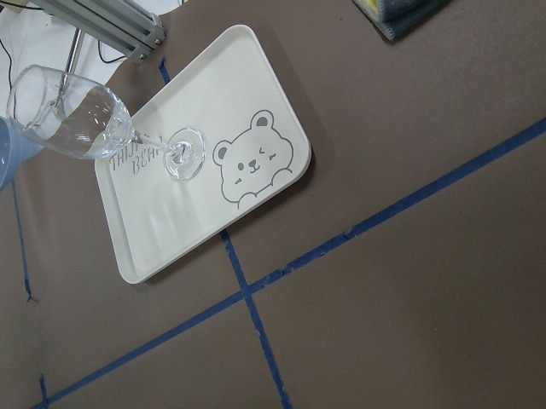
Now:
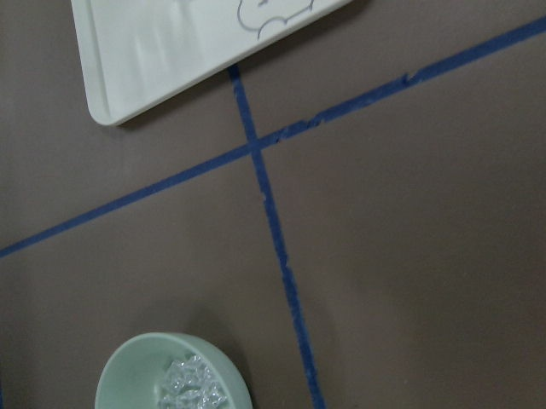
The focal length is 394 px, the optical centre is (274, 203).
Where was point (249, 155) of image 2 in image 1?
[243, 299]
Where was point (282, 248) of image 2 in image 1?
[278, 375]
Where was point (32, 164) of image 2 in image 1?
[79, 316]
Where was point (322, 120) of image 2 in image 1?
[292, 268]
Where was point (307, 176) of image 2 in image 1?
[288, 314]
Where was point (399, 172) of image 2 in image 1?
[353, 306]
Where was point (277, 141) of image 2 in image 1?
[262, 286]
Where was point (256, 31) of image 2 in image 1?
[236, 202]
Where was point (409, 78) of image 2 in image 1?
[347, 234]
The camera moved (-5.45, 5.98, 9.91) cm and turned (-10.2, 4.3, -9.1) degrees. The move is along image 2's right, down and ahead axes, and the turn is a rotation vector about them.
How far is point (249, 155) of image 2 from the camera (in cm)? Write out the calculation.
In image 1: (243, 299)
Lens distortion: small
Corrected for the turn = (243, 299) rotated by (10.2, -4.3, 9.1) degrees = (205, 220)
Disparity in y = 220 - 155 = 65 px
Pixels from centre = 220 - 203 = 17 px
Depth = (focal length * move down - pixels from centre * move ahead) / disparity = (394 * 5.98 - 17 * 9.91) / 65 = (2356.12 - 168.47) / 65 = 2187.65 / 65 = 33.7 cm
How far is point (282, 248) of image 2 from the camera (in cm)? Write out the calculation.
In image 1: (278, 375)
Lens distortion: small
Corrected for the turn = (278, 375) rotated by (10.2, -4.3, 9.1) degrees = (229, 294)
Disparity in x = 229 - 282 = -53 px
Pixels from centre = 229 - 274 = -45 px
Depth = (focal length * move right - pixels from centre * move ahead) / disparity = (394 * (-5.45) - (-45) * 9.91) / (-53) = (-2147.3 - (-445.95)) / (-53) = -1701.35 / (-53) = 32.1 cm
